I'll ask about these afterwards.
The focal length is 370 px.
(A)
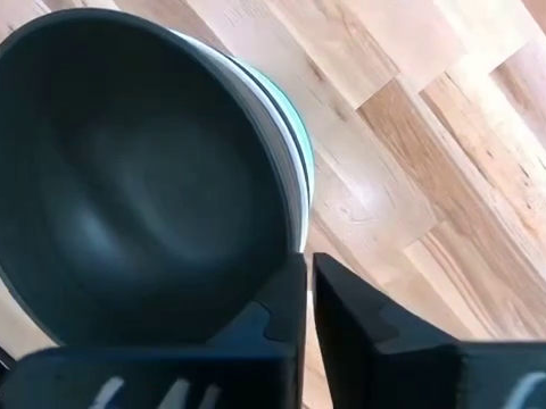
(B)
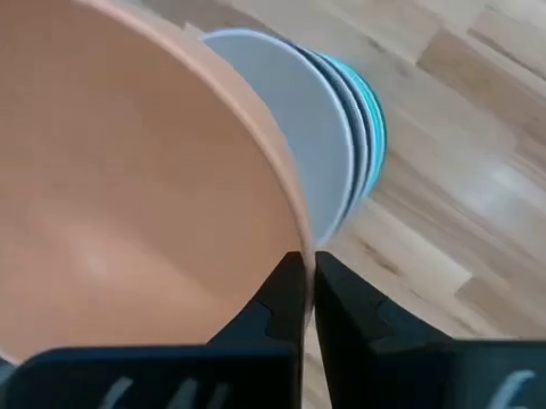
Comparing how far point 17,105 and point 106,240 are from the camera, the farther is point 106,240.
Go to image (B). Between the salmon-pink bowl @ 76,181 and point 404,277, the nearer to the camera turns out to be the salmon-pink bowl @ 76,181.
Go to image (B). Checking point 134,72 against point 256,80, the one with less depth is point 134,72.
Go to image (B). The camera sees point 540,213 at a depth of 14 inches.
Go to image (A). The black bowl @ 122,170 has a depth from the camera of 8 inches.
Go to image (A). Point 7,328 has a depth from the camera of 16 inches.
